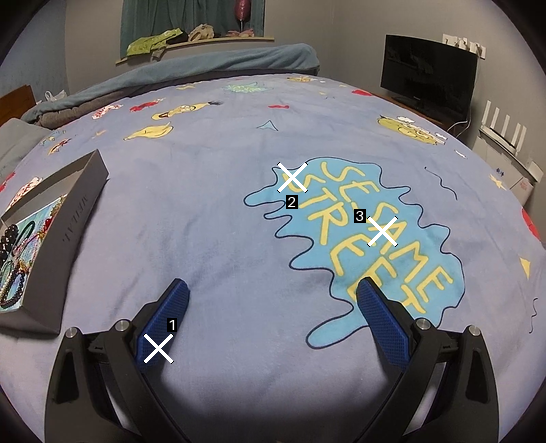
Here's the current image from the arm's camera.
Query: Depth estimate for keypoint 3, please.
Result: 12.8 centimetres
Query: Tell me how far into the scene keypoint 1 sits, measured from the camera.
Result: 6.5 centimetres
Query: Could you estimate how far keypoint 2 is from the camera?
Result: 16.8 centimetres
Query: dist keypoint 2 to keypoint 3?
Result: 8.2 centimetres
